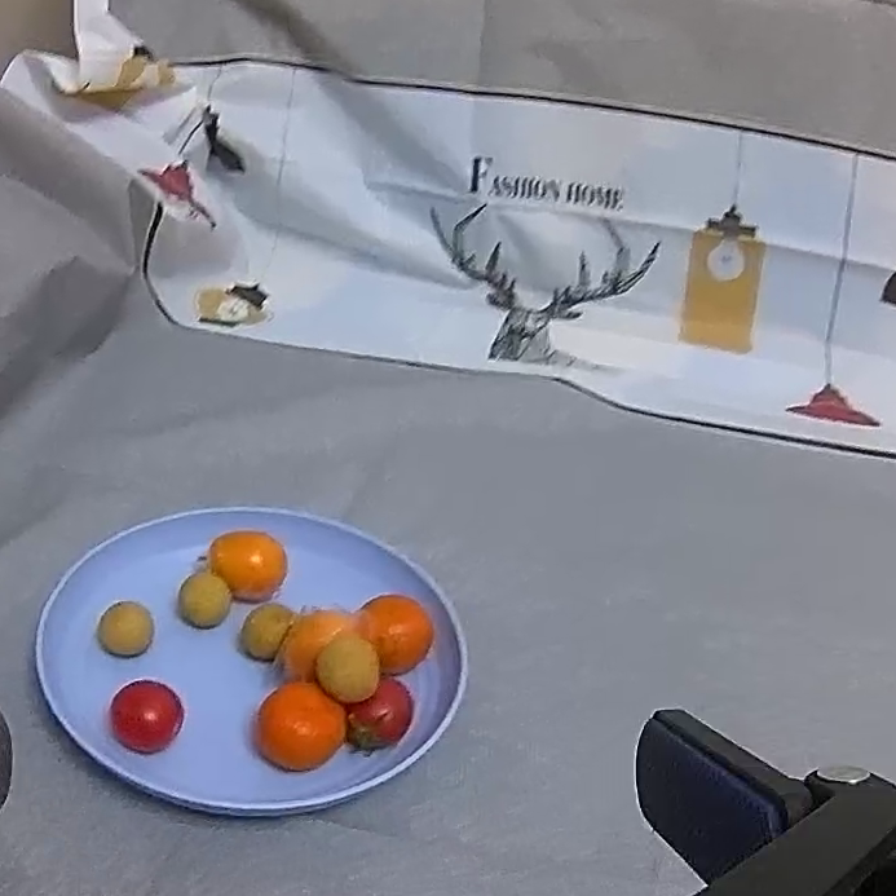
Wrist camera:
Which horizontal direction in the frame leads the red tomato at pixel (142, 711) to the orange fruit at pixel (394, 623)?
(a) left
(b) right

(b) right

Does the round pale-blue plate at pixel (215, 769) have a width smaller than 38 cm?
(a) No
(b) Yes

(b) Yes

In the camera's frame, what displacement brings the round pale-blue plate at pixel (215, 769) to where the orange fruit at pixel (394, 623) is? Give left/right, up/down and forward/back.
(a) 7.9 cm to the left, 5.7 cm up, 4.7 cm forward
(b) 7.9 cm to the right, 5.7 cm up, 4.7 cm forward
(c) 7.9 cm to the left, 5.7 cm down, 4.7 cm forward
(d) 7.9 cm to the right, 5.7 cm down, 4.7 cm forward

(b) 7.9 cm to the right, 5.7 cm up, 4.7 cm forward

